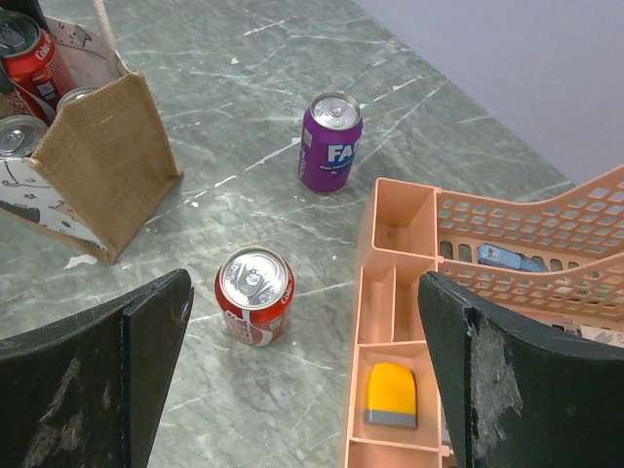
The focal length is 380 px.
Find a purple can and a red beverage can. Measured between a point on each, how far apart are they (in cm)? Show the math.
Purple can: pixel (332, 119), depth ≈ 39.5 cm
Red beverage can: pixel (254, 282), depth ≈ 30.3 cm
Gap across the image ≈ 16.8 cm
Depth gap = 39.5 - 30.3 = 9.2 cm
Distance = sqrt(gap across the image^2 + depth gap^2) = sqrt(16.8^2 + 9.2^2) = 19.2 cm
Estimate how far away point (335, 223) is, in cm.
46.9
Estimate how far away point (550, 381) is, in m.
0.068
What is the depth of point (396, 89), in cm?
59.4
